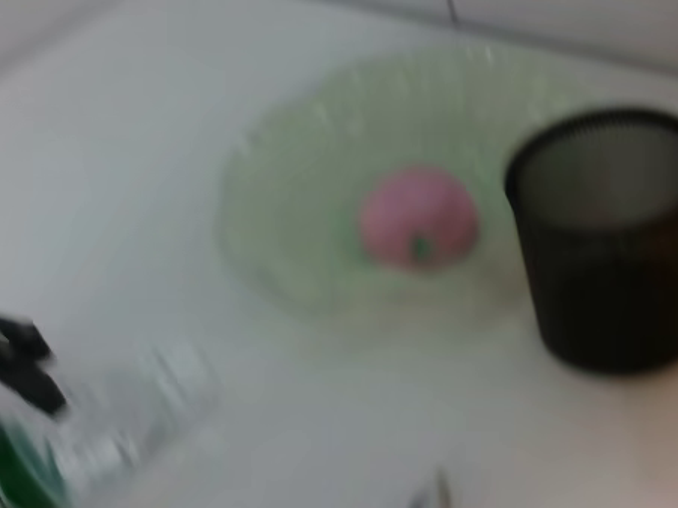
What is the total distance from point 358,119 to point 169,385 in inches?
8.31

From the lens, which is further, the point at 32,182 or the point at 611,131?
the point at 32,182

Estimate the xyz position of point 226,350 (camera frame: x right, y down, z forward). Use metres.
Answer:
(-0.060, 0.052, 0.483)

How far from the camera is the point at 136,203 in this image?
600mm

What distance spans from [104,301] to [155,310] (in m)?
0.039

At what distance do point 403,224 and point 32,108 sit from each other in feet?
1.260

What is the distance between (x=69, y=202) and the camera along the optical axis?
2.045ft

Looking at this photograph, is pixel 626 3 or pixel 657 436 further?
pixel 626 3

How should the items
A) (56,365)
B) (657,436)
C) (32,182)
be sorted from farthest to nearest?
(32,182), (56,365), (657,436)

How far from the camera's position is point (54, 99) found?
2.384 ft

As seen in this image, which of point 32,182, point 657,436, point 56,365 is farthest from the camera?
point 32,182

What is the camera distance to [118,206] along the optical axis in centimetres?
60.4

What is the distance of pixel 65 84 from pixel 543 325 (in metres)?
0.479

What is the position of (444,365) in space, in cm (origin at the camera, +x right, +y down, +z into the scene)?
(5.0, 5.4, 43.6)

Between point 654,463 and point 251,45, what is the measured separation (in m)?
0.454

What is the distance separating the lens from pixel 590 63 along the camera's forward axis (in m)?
0.566

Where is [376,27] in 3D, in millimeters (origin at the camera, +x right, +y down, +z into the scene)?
(27, -166, 670)

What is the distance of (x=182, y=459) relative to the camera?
0.441m

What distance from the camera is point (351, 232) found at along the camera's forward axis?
0.520m

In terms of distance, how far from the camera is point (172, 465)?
44.0 centimetres

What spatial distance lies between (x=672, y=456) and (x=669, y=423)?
1.6 cm

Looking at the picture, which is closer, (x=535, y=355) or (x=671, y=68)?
(x=535, y=355)

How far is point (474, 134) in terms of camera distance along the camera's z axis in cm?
54.0
